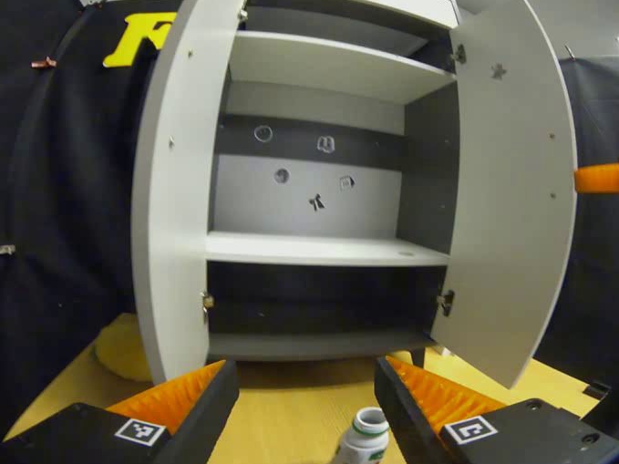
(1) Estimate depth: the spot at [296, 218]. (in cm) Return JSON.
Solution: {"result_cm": 74}
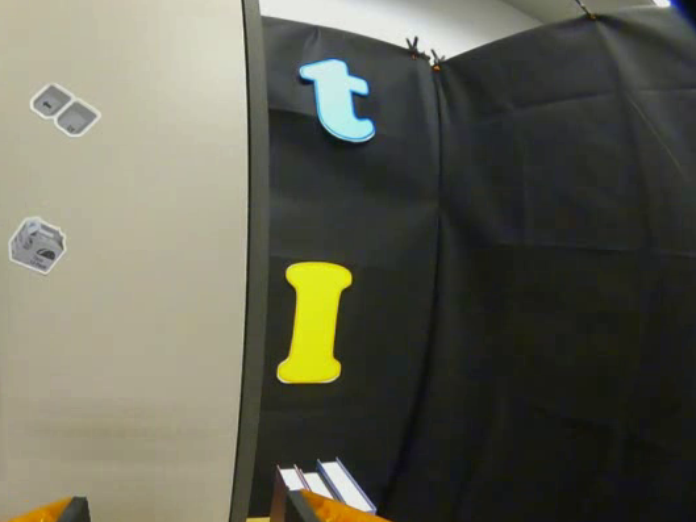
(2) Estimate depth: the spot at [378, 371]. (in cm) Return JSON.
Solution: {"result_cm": 107}
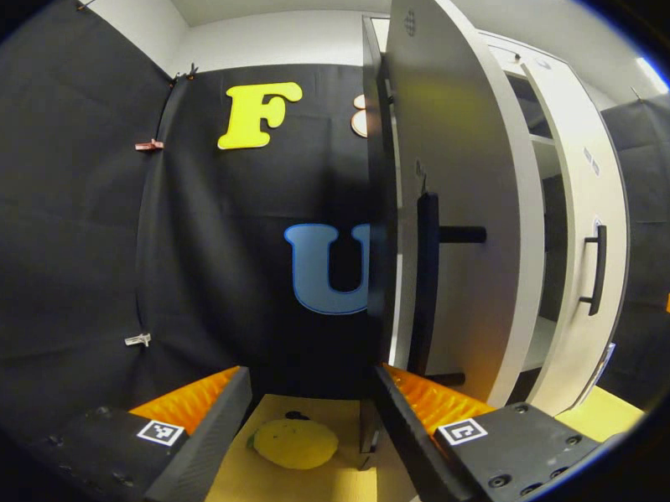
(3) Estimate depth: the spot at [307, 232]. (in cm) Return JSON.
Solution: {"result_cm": 83}
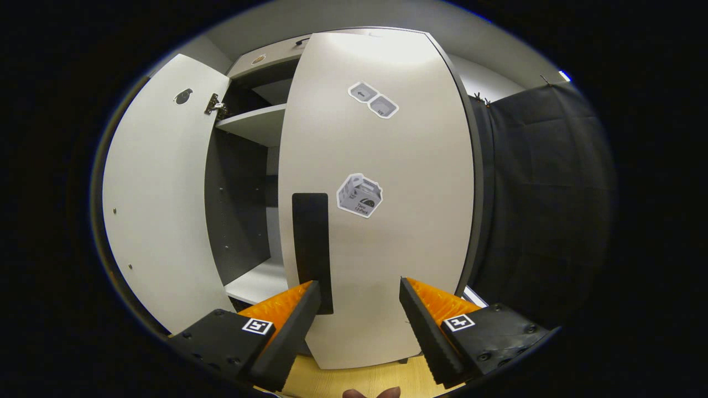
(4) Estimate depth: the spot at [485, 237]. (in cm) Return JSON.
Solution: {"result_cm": 83}
